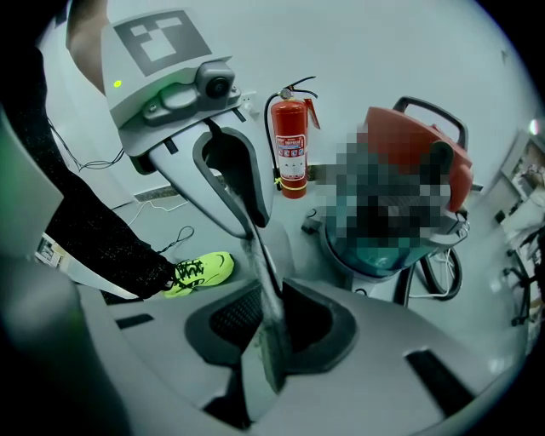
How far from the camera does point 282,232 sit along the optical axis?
1.689 ft

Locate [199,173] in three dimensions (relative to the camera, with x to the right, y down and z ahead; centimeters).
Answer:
(-5.2, -3.1, 8.2)

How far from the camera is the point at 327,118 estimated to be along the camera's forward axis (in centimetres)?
44.0

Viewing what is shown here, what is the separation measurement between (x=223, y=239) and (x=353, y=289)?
508 millimetres

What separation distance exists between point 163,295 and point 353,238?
0.621 meters

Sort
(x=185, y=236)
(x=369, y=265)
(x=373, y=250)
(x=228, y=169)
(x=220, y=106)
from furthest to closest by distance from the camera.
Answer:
(x=185, y=236) > (x=369, y=265) > (x=373, y=250) > (x=228, y=169) > (x=220, y=106)

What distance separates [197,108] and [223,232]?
1.764ft

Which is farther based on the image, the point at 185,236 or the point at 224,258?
the point at 185,236

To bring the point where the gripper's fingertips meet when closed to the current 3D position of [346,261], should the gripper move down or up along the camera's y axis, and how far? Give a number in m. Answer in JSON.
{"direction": "down", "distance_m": 0.071}

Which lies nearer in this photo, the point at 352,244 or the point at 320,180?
the point at 352,244

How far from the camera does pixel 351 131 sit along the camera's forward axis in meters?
0.466

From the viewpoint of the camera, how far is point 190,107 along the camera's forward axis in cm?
6.6

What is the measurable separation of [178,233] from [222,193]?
0.675 metres

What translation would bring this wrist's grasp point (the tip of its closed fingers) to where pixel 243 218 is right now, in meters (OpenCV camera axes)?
(-0.016, -0.051, -0.003)

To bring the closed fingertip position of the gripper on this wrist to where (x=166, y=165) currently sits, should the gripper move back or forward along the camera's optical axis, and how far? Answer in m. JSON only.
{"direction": "back", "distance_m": 0.037}

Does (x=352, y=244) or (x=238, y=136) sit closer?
(x=238, y=136)

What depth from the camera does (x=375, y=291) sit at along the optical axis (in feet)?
1.018

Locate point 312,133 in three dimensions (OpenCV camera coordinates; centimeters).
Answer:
(17.6, -36.9, 49.7)

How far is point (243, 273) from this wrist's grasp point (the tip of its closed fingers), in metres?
0.380

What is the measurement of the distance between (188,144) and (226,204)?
2.13 inches

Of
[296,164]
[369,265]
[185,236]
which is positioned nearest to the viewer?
[369,265]

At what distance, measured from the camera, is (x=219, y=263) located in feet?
1.358

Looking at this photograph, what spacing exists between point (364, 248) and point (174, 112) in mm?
355

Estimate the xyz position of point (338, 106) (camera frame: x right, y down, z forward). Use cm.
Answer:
(27.0, -44.8, 39.4)

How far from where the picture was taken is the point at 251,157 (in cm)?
10.8

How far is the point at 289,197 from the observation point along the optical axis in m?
0.636

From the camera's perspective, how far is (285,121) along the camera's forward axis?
0.370 meters
